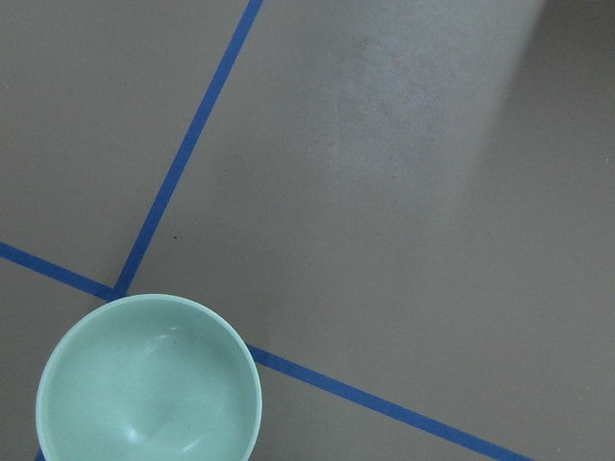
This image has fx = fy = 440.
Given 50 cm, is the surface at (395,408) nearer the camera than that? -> Yes.
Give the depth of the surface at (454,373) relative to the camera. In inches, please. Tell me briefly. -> The z-distance from the camera to the surface at (454,373) is 13.3 in.
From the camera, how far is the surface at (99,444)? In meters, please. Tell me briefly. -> Relative to the camera, the surface at (99,444) sits at a depth of 0.292 m.
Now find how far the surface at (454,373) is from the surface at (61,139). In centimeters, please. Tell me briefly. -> The distance of the surface at (61,139) from the surface at (454,373) is about 34.6 cm.
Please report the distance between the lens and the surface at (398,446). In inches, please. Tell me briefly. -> From the viewpoint of this photo, the surface at (398,446) is 13.0 in away.
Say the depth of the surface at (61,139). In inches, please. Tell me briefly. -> From the viewpoint of this photo, the surface at (61,139) is 13.2 in away.
